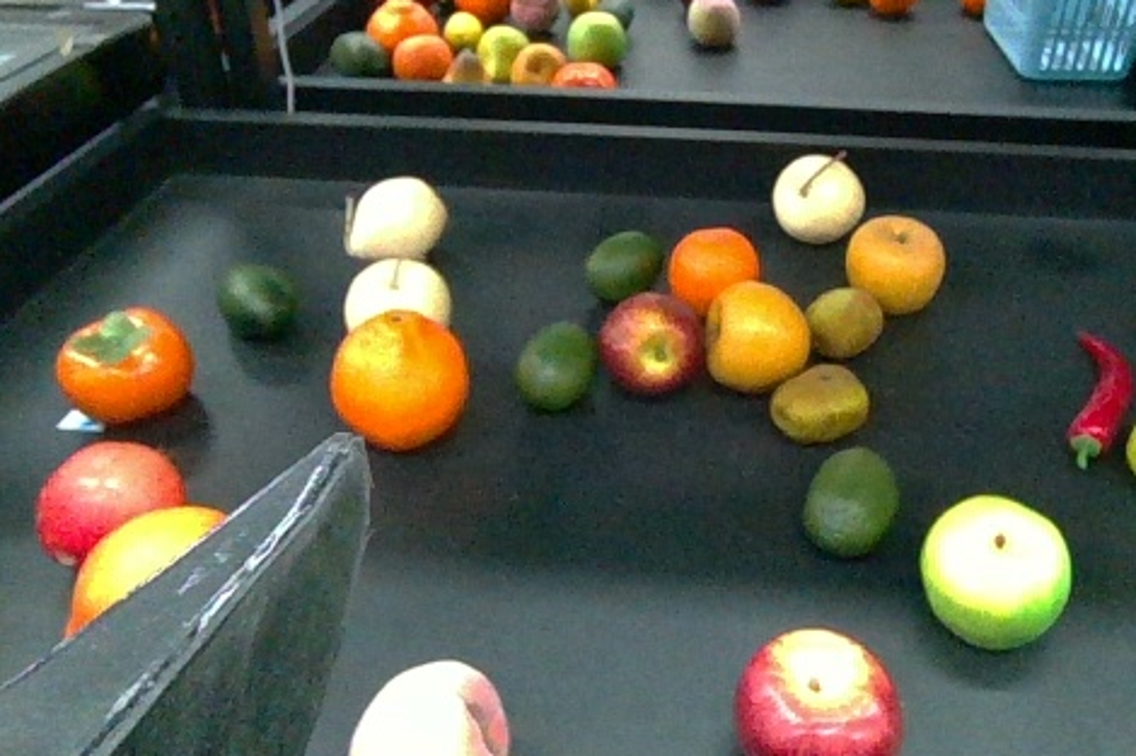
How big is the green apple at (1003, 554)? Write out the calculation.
Actual size ~ 8.7 cm
Edge pixels: (961, 639), (1028, 505)
Apparent size = sqrt((1028 - 961)**2 + (639 - 505)**2) = 150 px
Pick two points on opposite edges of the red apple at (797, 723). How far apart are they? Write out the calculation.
Actual size ~ 8.0 cm
Edge pixels: (735, 723), (902, 723)
Apparent size = 902 - 735 = 167 px
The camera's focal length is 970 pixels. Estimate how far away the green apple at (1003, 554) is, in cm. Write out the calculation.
Depth = focal length * actual size / apparent size = 970 * 8.7 / 150 = 56.3 cm
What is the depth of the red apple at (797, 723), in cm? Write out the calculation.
Depth = focal length * actual size / apparent size = 970 * 8.0 / 167 = 46.5 cm
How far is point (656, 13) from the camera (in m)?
1.740
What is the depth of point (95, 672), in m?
0.065
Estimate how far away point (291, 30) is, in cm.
135.7
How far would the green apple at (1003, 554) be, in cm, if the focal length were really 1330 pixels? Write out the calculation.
Depth = focal length * actual size / apparent size = 1330 * 8.7 / 150 = 77.1 cm
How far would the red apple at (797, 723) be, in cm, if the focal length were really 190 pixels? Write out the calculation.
Depth = focal length * actual size / apparent size = 190 * 8.0 / 167 = 9.1 cm
